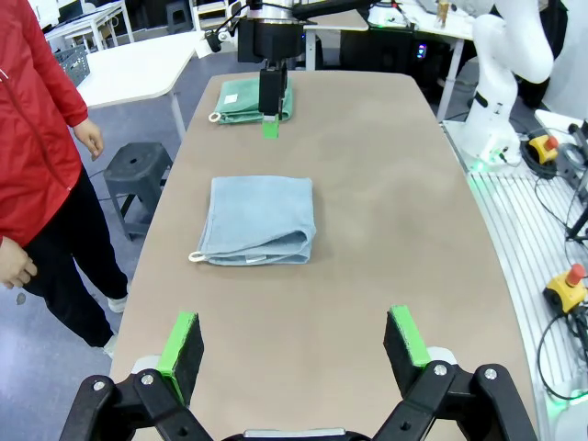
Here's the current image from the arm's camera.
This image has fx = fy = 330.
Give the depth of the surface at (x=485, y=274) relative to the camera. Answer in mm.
~473 mm.

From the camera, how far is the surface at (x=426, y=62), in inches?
~95.0 in.

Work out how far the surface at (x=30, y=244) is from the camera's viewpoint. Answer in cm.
~60.8 cm.

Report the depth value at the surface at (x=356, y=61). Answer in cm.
~186.7 cm.

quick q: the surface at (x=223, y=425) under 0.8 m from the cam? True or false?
True.

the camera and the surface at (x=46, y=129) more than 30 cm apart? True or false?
True.

